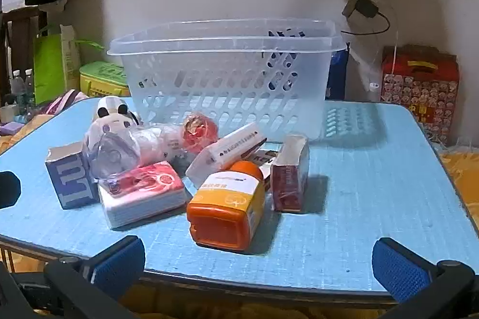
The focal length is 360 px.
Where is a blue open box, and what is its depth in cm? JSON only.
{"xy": [71, 178], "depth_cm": 30.7}
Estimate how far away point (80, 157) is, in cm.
30.4
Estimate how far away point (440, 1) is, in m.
0.977
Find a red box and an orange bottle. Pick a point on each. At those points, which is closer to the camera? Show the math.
Red box: pixel (290, 172), depth ≈ 28.8 cm
Orange bottle: pixel (227, 206), depth ≈ 25.3 cm
Depths: 25.3 < 28.8
Closer to the camera: orange bottle
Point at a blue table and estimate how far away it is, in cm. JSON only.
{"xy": [384, 180], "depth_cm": 35.1}
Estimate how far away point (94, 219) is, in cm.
30.2
